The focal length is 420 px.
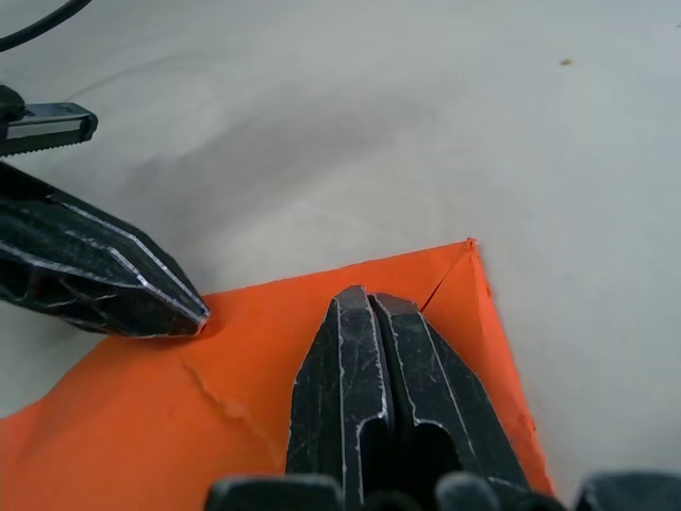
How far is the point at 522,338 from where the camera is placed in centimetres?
9.2

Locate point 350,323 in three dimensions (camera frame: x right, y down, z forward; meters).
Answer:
(0.002, 0.013, 0.076)

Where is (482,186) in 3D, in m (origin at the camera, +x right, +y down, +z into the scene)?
(0.040, -0.019, 0.118)

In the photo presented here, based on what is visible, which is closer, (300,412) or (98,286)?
(300,412)

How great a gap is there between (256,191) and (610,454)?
12.1 centimetres

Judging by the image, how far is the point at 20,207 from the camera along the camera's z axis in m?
0.10

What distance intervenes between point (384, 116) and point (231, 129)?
6.3 cm

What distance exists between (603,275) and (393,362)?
0.06 meters

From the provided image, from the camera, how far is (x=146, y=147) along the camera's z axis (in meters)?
0.18

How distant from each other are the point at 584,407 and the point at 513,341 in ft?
0.06

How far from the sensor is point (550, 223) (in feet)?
0.35

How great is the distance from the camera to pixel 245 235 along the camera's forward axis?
13.6 cm

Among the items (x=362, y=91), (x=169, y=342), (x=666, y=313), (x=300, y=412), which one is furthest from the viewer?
(x=362, y=91)

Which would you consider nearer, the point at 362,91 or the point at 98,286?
the point at 98,286

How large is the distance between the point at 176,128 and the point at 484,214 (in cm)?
13.6

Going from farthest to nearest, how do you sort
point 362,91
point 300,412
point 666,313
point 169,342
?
point 362,91 > point 169,342 > point 666,313 > point 300,412

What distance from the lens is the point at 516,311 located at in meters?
0.10

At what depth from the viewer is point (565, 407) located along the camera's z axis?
8.2 centimetres

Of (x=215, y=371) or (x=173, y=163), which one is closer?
(x=215, y=371)

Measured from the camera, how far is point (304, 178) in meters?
0.14

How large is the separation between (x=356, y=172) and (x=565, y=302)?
0.07 metres

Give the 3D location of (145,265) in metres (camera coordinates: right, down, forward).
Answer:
(-0.049, 0.003, 0.103)

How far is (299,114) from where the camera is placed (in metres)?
0.16
